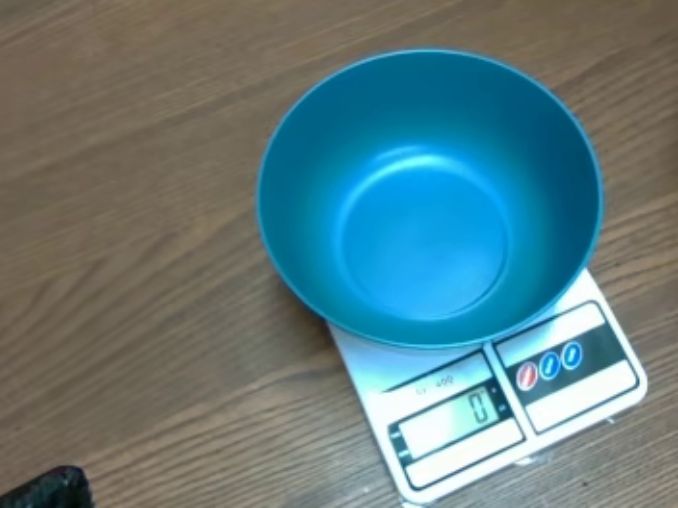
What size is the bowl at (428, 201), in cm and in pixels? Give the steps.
Real span ≈ 16.6 cm
Edge pixels: (258, 217), (599, 179)
Span in the image = sqrt((599 - 258)^2 + (217 - 179)^2) = 343 px
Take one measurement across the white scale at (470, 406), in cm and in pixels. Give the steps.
Real span ≈ 15.3 cm
Edge pixels: (368, 421), (614, 315)
Span in the image = sqrt((614 - 368)^2 + (421 - 315)^2) = 268 px
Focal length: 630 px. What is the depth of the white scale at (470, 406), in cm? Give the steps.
Depth = focal length * real span / span in the image = 630 * 15.3 / 268 = 36.0 cm
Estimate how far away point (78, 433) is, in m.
0.36
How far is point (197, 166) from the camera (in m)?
0.43
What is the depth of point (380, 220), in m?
0.37
